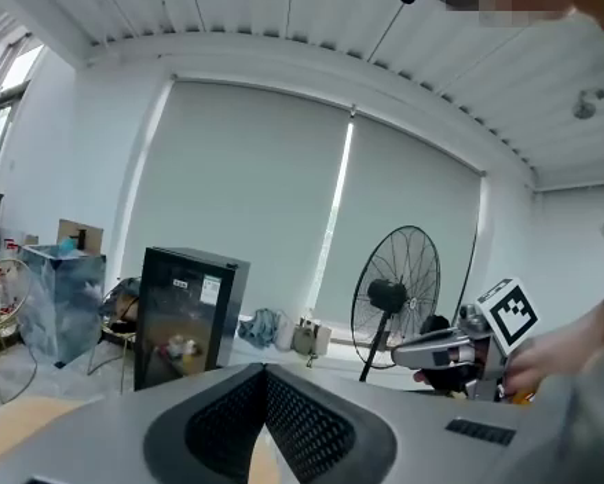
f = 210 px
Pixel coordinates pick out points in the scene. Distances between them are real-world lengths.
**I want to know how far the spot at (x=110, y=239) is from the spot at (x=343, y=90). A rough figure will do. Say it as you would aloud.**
two hundred thirty-seven centimetres

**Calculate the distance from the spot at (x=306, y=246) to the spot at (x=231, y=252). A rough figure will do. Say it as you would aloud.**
sixty-three centimetres

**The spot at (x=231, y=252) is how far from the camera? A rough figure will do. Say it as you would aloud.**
one hundred sixty-five centimetres

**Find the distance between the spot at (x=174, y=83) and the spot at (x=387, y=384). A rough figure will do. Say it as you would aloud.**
three hundred fifty-eight centimetres

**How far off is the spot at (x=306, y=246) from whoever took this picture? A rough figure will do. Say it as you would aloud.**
one hundred seventy-seven centimetres

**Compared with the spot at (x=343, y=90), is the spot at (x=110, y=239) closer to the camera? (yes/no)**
yes

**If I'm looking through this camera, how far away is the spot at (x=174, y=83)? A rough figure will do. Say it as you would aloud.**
one hundred fifty-four centimetres

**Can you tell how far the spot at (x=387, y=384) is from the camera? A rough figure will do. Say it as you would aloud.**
one hundred seventy centimetres

